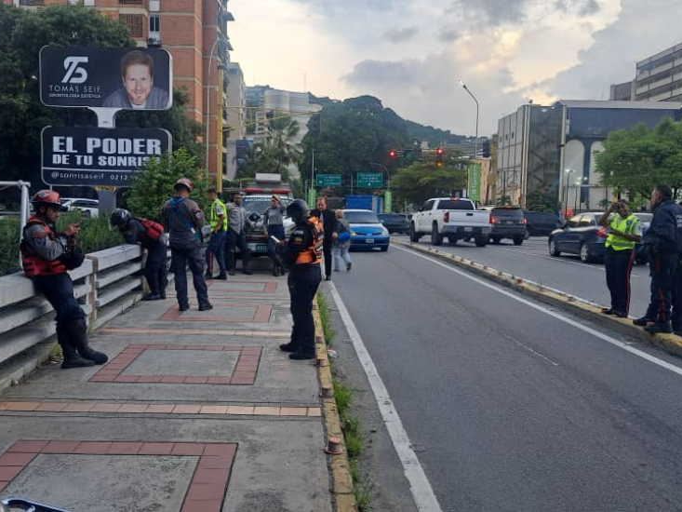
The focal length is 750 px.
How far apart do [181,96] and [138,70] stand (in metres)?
27.7

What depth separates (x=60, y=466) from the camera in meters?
4.48

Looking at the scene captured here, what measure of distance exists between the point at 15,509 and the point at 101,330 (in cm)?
645

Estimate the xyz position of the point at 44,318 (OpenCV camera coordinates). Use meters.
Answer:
(-2.94, 0.62, 7.35)

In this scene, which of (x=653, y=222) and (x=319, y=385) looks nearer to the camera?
(x=319, y=385)

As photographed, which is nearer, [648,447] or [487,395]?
[648,447]

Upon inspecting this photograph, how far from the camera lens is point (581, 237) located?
22.8 meters

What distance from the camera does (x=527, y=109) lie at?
74870 mm

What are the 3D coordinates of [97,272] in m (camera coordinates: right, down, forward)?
(-2.81, 0.19, 8.59)

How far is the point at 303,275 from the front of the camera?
25.5 feet

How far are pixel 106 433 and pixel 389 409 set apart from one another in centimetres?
240

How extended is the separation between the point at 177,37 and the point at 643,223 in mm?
42348

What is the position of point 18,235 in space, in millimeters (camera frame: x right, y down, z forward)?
(-3590, -222, 8255)

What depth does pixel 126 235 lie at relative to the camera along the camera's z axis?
10.6 metres

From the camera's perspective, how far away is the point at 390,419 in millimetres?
6125

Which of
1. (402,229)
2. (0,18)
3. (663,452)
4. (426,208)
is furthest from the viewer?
(402,229)

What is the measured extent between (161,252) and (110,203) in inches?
149

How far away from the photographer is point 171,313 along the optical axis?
10.2 metres

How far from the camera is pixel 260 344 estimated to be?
8.25 m

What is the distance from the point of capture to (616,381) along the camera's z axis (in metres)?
7.47

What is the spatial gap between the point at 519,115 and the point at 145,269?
233 feet

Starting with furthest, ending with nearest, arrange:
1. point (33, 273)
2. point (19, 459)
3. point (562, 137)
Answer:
1. point (562, 137)
2. point (33, 273)
3. point (19, 459)

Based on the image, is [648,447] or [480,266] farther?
[480,266]
